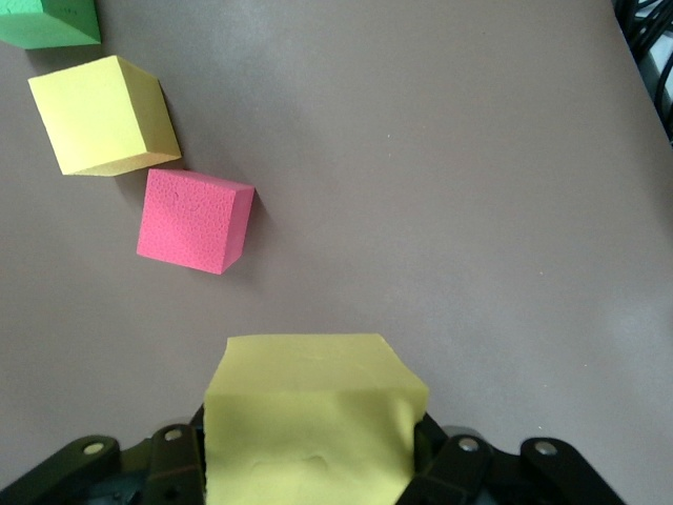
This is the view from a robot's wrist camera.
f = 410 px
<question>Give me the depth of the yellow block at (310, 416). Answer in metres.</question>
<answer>0.113 metres.</answer>
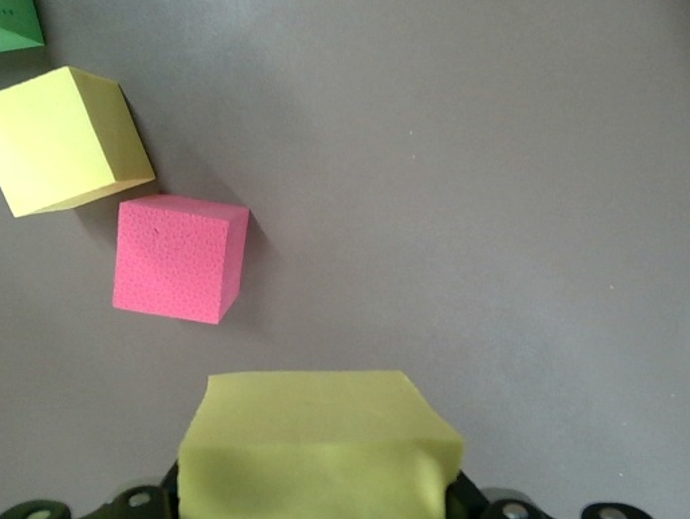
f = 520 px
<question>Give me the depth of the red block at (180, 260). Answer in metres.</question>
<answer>0.285 metres.</answer>
